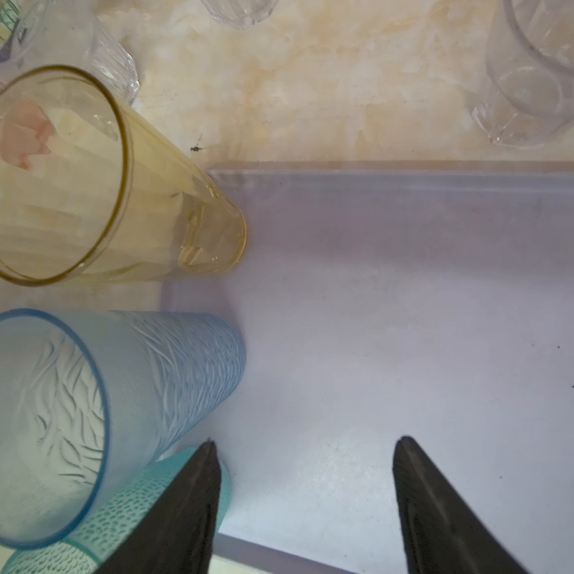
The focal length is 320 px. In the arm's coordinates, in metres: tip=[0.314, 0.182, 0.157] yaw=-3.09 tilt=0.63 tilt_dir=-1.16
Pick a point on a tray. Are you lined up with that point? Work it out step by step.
Tray: at (537, 321)
Where the gripper would land, going straight down: (351, 371)
Offset right in the image ≈ 0.119 m
Offset up in the image ≈ 0.033 m
Image right, in the arm's axes = (cos(yaw), sin(yaw)) = (cos(-3.09), sin(-3.09)) = (-0.999, -0.052)
Image up, in the arm's axes = (-sin(yaw), cos(yaw)) = (0.052, -0.999)
Move = offset right · image right + offset up · image up = 0.119 · (-0.999, -0.052) + 0.033 · (0.052, -0.999) = (-0.117, -0.039) m
New position = tip + move = (0.314, 0.182) + (-0.117, -0.039) = (0.197, 0.143) m
Length of the move = √((-0.117)² + (-0.039)²) = 0.123 m
Lined up (within 0.02 m)? 0.123 ≥ 0.02, so no
